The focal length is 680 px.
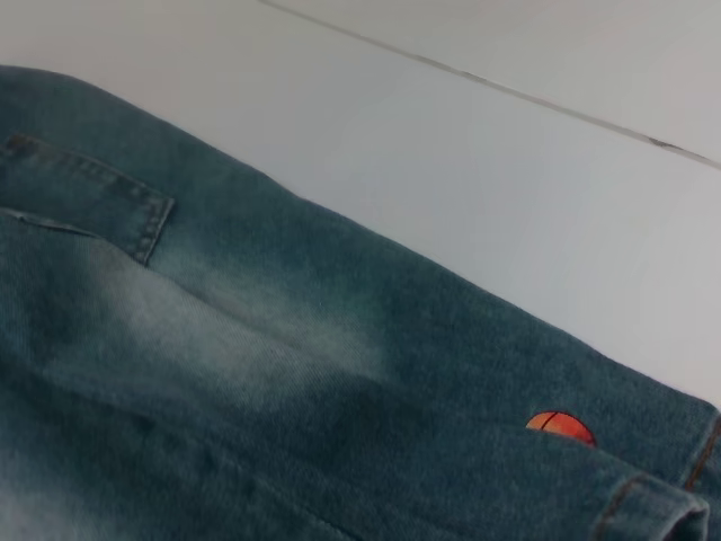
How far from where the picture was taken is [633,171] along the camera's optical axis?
32.8 centimetres

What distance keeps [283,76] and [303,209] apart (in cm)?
12.6

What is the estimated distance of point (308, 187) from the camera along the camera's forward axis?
34.1cm

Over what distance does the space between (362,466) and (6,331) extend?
0.162m

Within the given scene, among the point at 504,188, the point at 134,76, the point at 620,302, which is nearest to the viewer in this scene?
the point at 620,302

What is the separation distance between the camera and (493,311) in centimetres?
27.7

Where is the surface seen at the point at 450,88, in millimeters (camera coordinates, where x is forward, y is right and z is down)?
(388, 46, -104)

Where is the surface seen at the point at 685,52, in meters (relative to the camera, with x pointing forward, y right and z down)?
(0.390, 0.180, -0.125)

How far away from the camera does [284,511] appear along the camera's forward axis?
23.0cm

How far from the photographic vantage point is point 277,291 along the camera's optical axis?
0.295 m

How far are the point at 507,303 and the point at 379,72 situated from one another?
7.41 inches

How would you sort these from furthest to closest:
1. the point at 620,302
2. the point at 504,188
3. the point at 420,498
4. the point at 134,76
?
the point at 134,76 > the point at 504,188 > the point at 620,302 > the point at 420,498

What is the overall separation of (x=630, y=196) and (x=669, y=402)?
112 mm

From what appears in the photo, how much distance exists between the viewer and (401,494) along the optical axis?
231mm

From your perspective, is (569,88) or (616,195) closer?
(616,195)

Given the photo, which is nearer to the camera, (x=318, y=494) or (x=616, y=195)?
(x=318, y=494)

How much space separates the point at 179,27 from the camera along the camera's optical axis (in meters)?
0.461

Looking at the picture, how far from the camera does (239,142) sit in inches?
14.57

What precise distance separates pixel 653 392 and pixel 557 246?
8.0cm

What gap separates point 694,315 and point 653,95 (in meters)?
0.149

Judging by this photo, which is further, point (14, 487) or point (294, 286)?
point (294, 286)

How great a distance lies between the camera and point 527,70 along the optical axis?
0.392 metres

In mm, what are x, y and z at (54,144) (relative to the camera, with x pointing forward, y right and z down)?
(373, -169, -69)
